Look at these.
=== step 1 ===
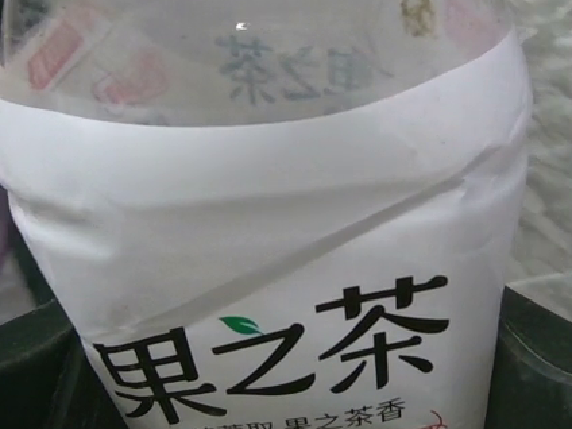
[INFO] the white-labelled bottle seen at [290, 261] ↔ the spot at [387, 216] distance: 12 mm
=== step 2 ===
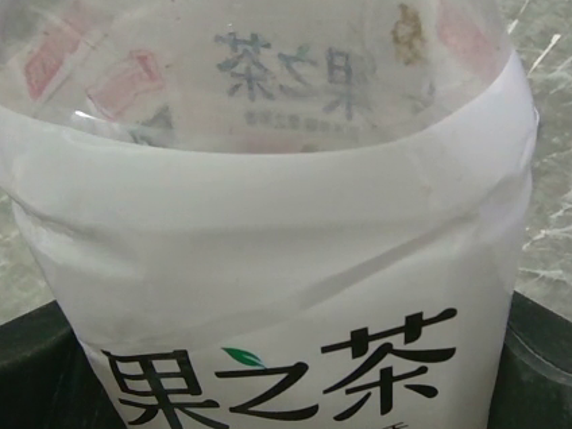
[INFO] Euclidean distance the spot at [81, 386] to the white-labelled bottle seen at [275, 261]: 40 mm
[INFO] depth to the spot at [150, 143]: 66 mm
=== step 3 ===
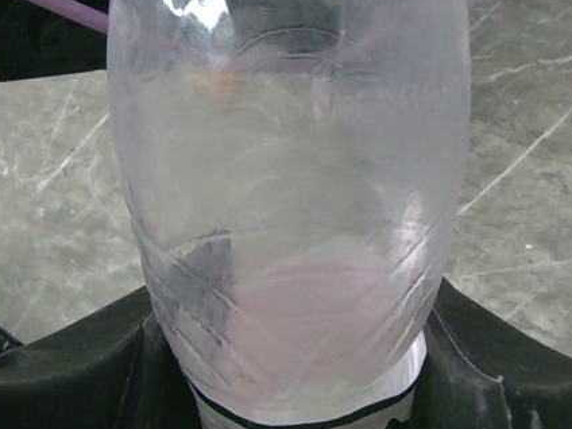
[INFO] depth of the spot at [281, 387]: 83 mm
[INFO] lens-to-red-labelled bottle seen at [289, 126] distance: 74 mm
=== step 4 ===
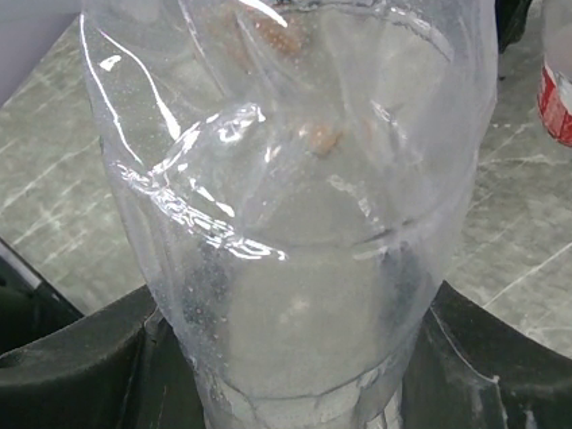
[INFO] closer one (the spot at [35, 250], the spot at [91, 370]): The spot at [91, 370]
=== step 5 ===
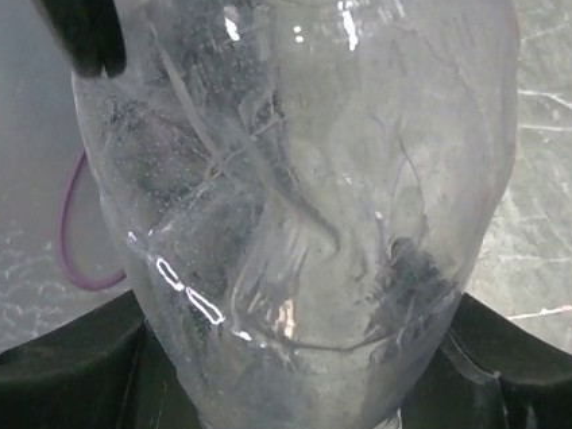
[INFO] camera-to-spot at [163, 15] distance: 77 mm
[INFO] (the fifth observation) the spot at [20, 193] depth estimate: 543 mm
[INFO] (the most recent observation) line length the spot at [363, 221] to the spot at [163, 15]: 38 mm
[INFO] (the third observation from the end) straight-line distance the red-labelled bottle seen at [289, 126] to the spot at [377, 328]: 31 mm
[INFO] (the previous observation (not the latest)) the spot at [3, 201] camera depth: 718 mm
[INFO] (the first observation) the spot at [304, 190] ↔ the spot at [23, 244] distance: 438 mm
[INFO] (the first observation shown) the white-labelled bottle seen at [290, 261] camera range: 68 mm
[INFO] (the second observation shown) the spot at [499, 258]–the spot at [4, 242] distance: 554 mm
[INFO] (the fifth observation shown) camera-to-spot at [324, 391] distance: 81 mm
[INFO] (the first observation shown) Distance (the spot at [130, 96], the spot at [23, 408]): 39 mm
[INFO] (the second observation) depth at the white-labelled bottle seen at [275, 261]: 67 mm
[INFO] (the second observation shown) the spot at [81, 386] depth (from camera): 88 mm
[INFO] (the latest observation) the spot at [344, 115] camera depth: 75 mm
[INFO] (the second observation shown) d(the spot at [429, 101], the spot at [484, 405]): 49 mm
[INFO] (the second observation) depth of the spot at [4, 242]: 552 mm
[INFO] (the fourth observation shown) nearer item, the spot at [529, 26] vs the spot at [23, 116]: The spot at [529, 26]
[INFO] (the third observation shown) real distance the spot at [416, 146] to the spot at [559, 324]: 349 mm
